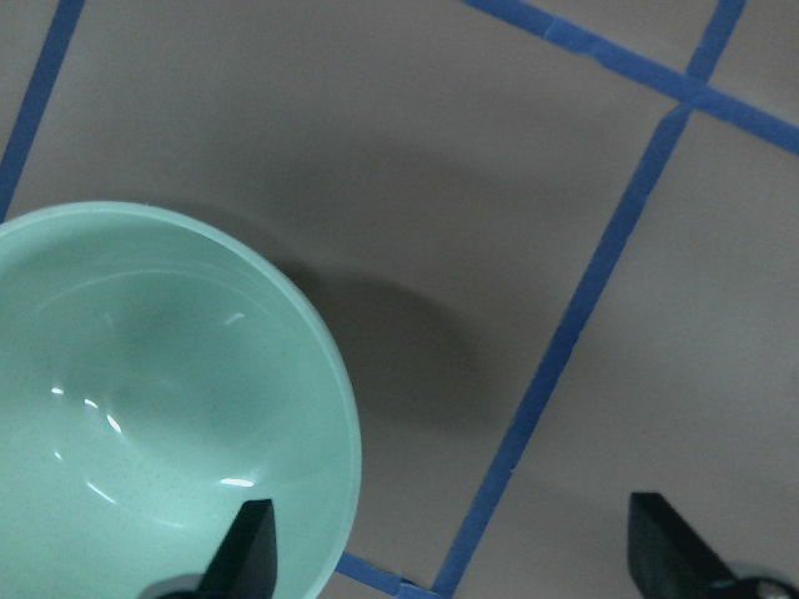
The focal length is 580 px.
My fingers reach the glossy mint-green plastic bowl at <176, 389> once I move 103mm to the left, 15mm up and 72mm forward.
